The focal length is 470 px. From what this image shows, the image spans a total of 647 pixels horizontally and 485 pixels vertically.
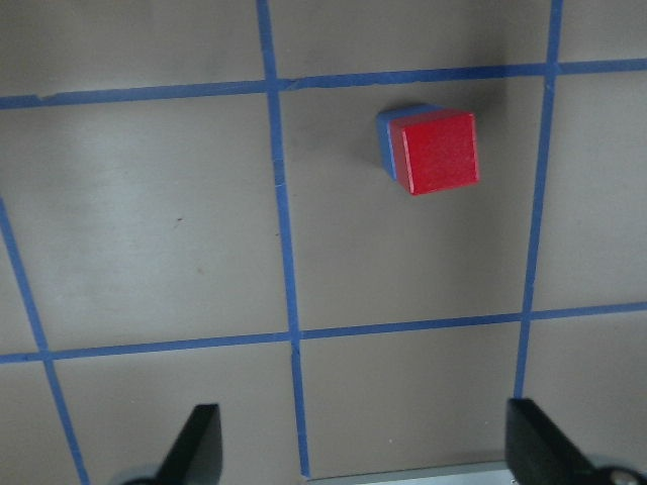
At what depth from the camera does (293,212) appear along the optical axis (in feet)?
1.413

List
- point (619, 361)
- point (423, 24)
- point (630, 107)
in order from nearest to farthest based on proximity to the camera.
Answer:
point (423, 24) < point (630, 107) < point (619, 361)

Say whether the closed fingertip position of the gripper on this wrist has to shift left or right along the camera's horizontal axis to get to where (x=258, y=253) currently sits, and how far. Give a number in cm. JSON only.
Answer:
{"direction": "left", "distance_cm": 7.5}

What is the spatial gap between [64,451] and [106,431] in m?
0.054

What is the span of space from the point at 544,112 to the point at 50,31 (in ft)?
1.365

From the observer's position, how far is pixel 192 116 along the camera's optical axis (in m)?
0.397

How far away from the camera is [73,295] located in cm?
44.4

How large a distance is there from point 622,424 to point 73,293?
2.015ft

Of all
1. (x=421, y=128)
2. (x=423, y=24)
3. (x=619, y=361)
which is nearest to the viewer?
(x=421, y=128)

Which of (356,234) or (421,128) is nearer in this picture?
(421,128)

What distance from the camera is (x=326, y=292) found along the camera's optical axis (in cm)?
46.0

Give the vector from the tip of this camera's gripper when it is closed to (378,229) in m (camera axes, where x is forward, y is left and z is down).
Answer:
(0.282, -0.038, -0.070)

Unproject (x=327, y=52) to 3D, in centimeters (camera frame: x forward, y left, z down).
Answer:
(38.6, -0.1, -15.7)

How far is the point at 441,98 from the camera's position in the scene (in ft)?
1.330

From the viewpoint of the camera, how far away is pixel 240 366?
482 millimetres

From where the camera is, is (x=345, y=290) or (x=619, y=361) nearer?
(x=345, y=290)

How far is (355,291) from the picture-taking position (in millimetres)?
462

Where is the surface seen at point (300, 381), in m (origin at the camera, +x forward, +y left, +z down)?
(0.493, 0.026, 0.146)

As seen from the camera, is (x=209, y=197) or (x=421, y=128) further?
(x=209, y=197)

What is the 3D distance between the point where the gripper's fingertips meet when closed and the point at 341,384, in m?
0.350

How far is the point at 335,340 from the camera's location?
47.9 centimetres

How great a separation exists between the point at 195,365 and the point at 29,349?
0.161 metres

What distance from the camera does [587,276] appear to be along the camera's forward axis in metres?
0.474

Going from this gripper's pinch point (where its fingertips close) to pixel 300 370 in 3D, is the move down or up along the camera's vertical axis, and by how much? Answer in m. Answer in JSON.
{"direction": "down", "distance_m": 0.075}

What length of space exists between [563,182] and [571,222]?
0.043m

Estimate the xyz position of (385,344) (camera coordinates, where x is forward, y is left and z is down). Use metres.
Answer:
(0.485, -0.062, 0.105)

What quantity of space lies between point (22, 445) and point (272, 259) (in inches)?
13.51
